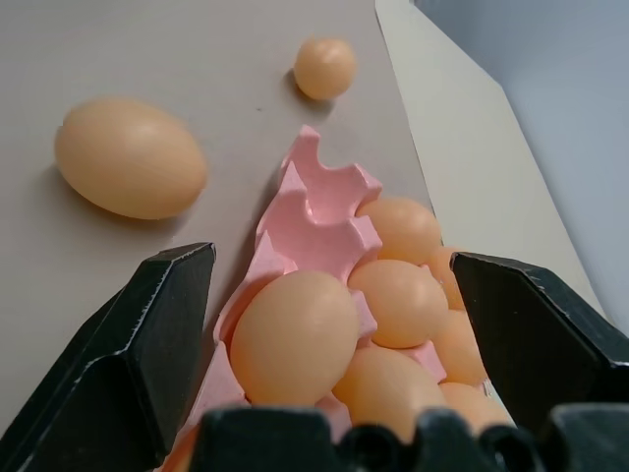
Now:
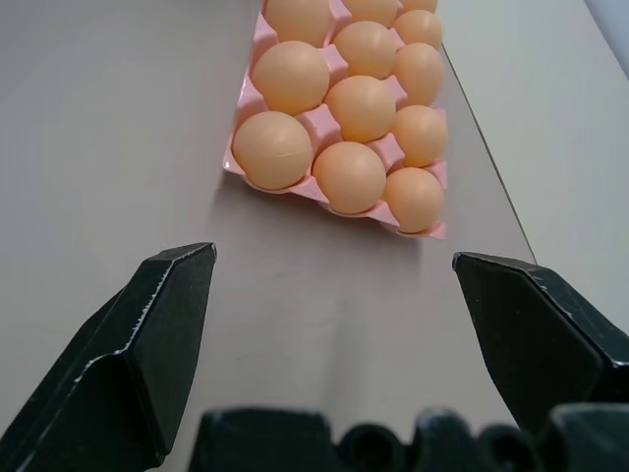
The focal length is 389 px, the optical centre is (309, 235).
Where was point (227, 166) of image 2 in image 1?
out of view
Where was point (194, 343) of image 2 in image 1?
on the gripper
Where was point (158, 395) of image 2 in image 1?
on the gripper
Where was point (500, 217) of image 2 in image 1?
out of view
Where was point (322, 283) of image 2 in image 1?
out of view
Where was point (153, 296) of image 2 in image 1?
on the gripper
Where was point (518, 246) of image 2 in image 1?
out of view
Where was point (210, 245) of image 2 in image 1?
on the gripper
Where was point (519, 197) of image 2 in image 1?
out of view
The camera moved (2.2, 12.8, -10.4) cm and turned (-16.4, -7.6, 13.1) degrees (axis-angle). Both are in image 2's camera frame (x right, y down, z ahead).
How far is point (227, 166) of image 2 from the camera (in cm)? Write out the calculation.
In image 1: out of view, so can't triangulate
Estimated depth ~ 18.5 cm
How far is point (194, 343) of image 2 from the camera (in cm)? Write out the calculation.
In image 1: it moves with the camera, so can't triangulate
Estimated depth ~ 8.5 cm
